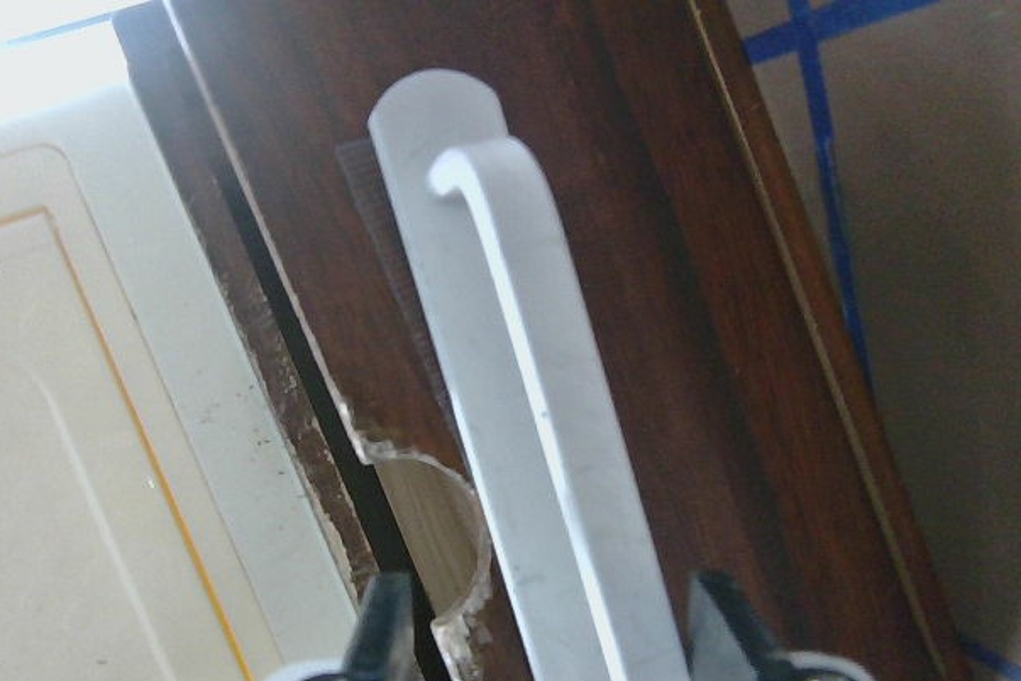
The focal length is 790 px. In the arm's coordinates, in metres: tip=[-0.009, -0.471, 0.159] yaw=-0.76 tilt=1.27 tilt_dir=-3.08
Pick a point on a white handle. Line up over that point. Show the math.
White handle: at (469, 193)
Going straight down, the gripper lands at: (586, 579)
Gap right in the picture ≈ -0.059 m
Gap up in the picture ≈ 0.052 m
Picture right, in the arm's axes = (cos(yaw), sin(yaw)) = (cos(-0.76), sin(-0.76)) = (0.725, -0.689)
Picture up, in the arm's axes = (-sin(yaw), cos(yaw)) = (0.689, 0.725)
Move = gap right * picture right + gap up * picture up = -0.059 * (0.725, -0.689) + 0.052 * (0.689, 0.725) = (-0.007, 0.078) m
Target = tip + move = (-0.009, -0.471) + (-0.007, 0.078) = (-0.016, -0.393) m
Distance to move = sqrt((-0.007)^2 + 0.078^2) = 0.078 m
Lined up to begin with (within 0.02 m)? 0.078 >= 0.02, so no
